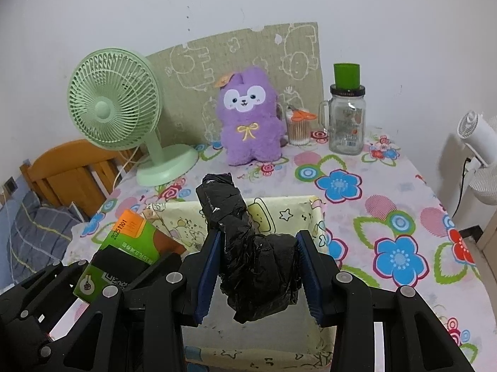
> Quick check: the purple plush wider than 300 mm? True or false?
false
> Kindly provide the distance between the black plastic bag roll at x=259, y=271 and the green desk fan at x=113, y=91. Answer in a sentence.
The black plastic bag roll at x=259, y=271 and the green desk fan at x=113, y=91 sit about 376 mm from each other.
